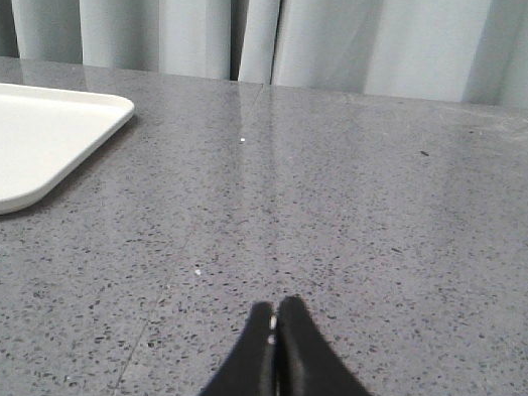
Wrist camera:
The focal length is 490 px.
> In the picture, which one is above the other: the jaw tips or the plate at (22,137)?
the plate at (22,137)
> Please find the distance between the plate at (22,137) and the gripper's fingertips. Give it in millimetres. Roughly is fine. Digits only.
353
